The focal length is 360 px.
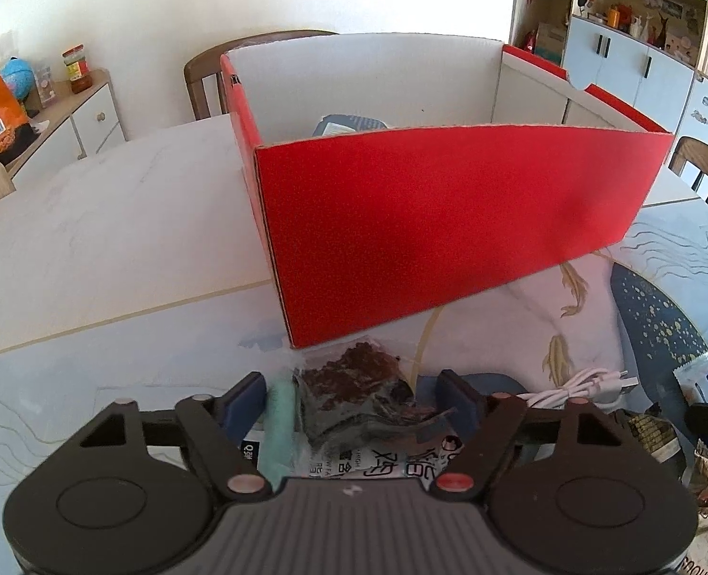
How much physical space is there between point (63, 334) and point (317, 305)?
0.596 feet

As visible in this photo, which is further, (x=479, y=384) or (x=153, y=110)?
(x=153, y=110)

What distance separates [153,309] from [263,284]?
72 millimetres

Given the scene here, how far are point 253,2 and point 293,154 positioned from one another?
3.275 feet

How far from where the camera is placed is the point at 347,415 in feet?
0.387

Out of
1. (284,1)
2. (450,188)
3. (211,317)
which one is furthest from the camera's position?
(284,1)

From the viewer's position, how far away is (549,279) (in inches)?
8.24

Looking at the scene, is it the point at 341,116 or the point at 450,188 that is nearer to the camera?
the point at 450,188

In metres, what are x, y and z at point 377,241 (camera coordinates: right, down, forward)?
(0.009, -0.018, 0.137)

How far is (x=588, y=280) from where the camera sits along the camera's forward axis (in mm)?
209

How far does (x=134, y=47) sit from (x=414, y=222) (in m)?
1.058

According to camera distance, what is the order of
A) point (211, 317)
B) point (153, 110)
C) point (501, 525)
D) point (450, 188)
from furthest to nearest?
point (153, 110), point (211, 317), point (450, 188), point (501, 525)

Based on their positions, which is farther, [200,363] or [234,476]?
[200,363]

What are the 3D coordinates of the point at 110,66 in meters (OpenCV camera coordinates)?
(-0.692, -0.635, 0.687)

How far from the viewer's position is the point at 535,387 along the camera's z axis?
0.527 ft

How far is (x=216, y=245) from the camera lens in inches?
9.04

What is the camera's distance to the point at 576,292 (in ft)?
0.664

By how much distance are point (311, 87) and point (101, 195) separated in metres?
0.234

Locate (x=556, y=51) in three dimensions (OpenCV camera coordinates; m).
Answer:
(1.446, -1.691, 1.815)

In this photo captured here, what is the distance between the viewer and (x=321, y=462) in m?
0.130

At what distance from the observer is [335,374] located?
0.128 meters

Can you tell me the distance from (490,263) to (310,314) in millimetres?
98

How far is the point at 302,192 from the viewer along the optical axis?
10.8cm
